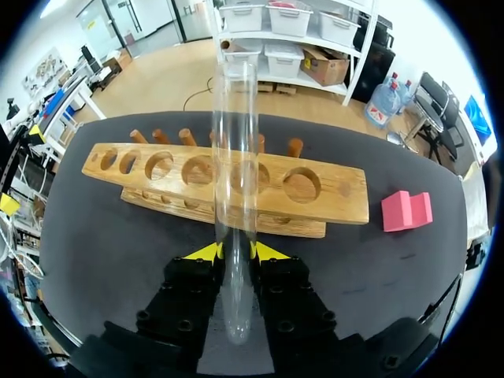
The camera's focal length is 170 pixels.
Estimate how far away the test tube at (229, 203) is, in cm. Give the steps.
True size ≈ 2.2 cm
Endpoints: (214, 203), (256, 203)
Size in the image = 256 − 214 = 42 px
Distance from the camera = focal length × true size / size in the image = 170 × 2.2 / 42 = 8.9 cm
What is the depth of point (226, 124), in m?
0.083
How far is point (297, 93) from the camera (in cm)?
131.0
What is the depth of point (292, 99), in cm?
127.8
